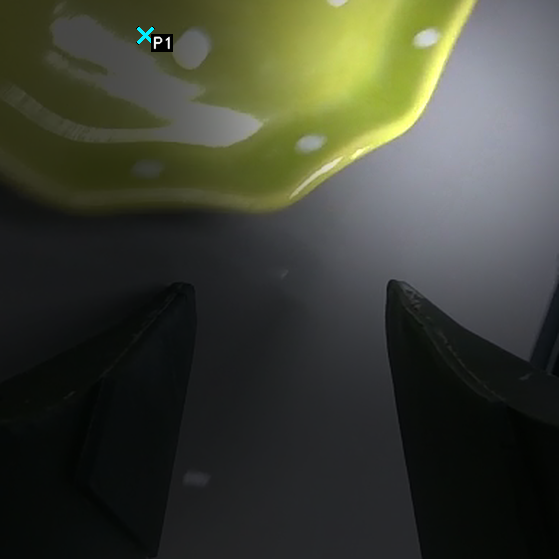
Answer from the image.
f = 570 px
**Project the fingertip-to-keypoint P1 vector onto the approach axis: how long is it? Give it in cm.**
4.6

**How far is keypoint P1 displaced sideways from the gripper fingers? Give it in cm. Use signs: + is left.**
3.6

